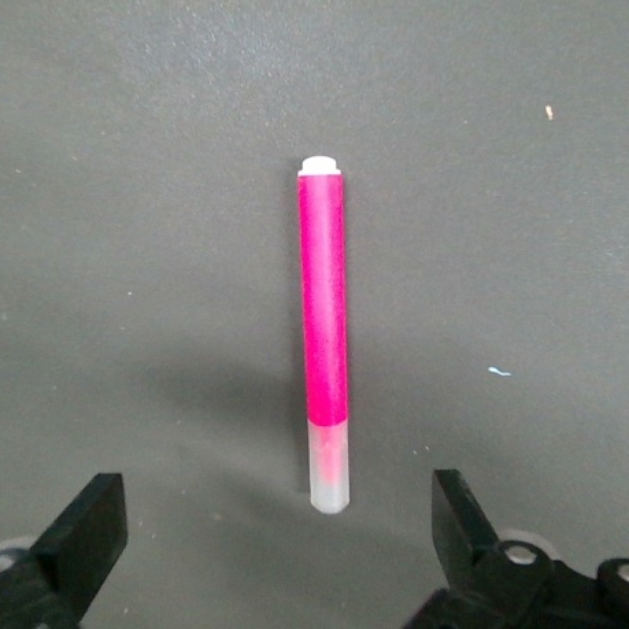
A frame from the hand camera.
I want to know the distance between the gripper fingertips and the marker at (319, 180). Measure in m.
0.108m
